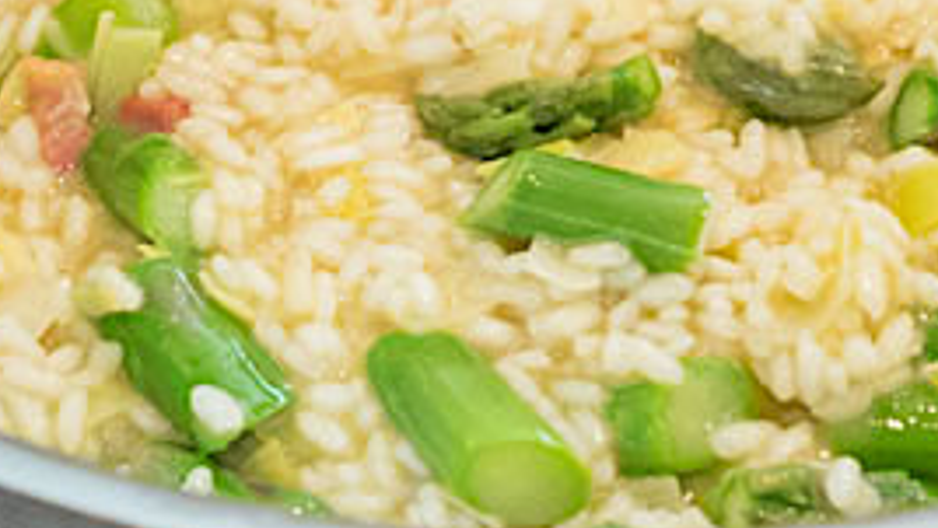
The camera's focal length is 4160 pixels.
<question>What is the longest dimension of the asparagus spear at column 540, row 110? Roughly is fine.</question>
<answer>4 centimeters</answer>
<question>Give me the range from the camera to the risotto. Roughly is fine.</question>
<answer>63 centimeters</answer>
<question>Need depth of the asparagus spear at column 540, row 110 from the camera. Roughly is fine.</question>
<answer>61 centimeters</answer>
